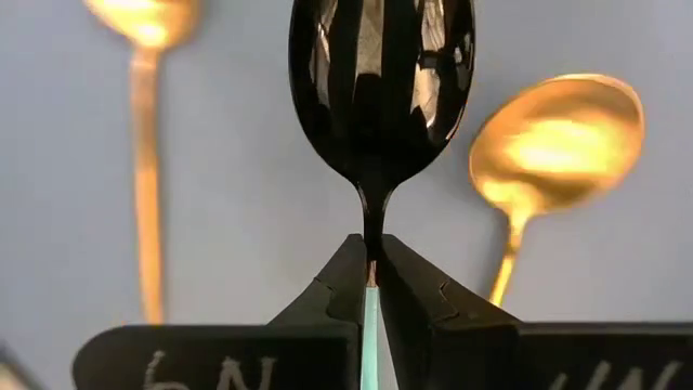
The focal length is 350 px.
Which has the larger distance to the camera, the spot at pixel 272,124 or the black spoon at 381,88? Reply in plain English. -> The spot at pixel 272,124 sits farther back.
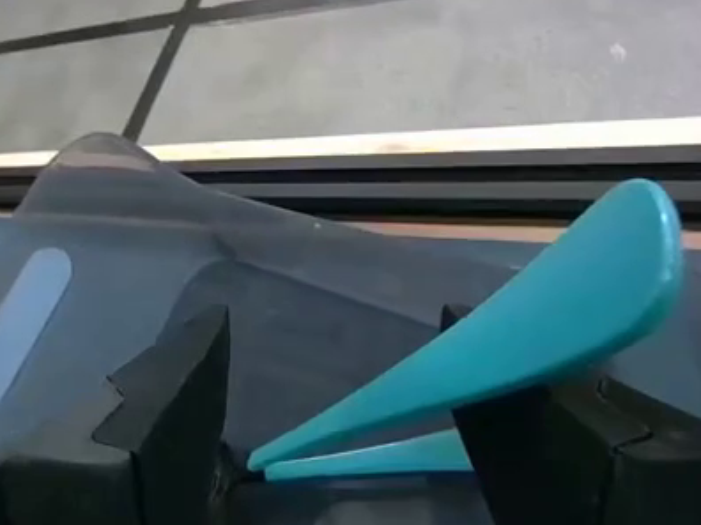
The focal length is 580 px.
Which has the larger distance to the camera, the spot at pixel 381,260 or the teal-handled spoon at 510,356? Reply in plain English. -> The spot at pixel 381,260 sits farther back.
